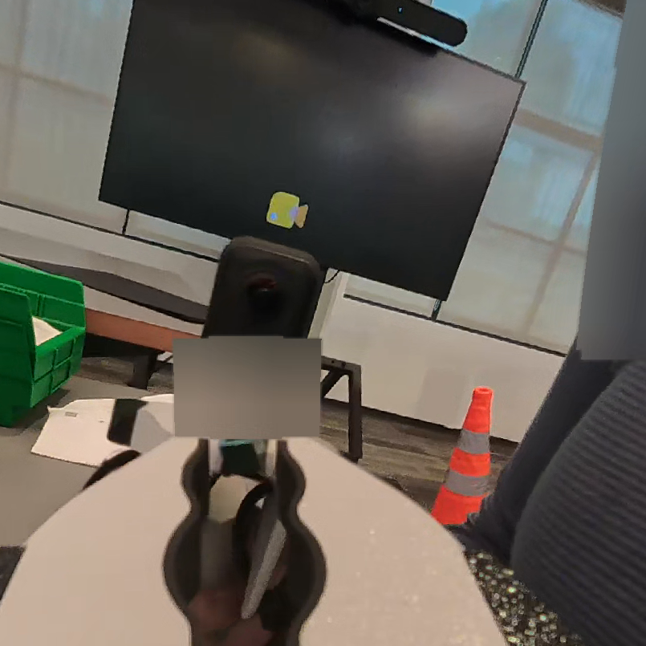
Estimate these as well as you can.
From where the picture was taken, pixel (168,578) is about 0.3 ft away.
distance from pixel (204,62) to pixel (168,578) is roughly 9.8 ft
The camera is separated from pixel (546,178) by 15.7 ft.
